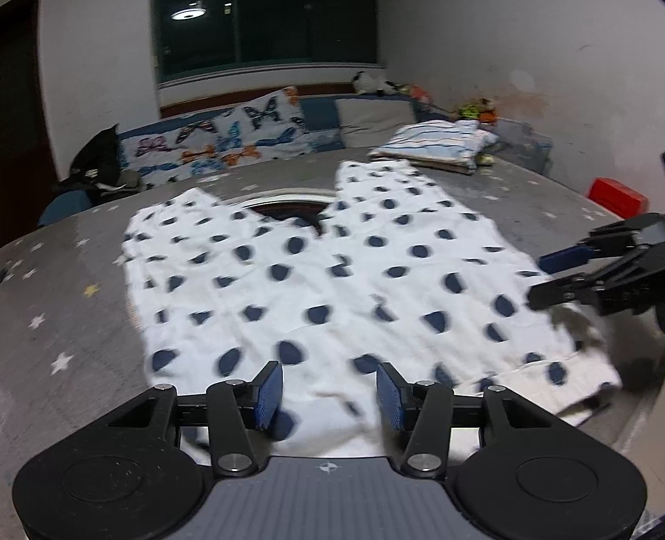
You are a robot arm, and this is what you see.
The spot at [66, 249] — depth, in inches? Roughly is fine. Depth: 14 in.
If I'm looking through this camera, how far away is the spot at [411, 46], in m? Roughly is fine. Approximately 2.34 m.
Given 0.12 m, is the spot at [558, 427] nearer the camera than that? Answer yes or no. yes
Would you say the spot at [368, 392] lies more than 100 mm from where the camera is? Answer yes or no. yes
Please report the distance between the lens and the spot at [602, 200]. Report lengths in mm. Its depth is about 1091 mm.
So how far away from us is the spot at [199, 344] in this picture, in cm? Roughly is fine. About 20 cm from the camera.
